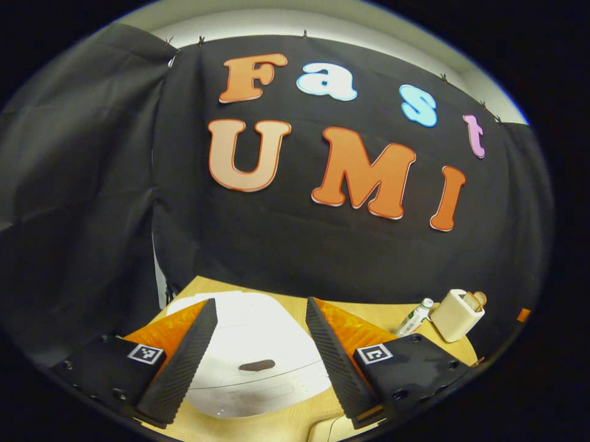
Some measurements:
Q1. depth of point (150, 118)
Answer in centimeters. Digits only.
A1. 58.5

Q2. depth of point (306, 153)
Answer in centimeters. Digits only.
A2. 65.5

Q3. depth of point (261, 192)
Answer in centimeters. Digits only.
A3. 70.0

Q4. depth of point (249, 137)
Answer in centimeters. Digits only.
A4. 65.7

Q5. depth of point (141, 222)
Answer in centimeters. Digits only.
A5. 66.6

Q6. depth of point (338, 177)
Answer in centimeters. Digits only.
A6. 66.3

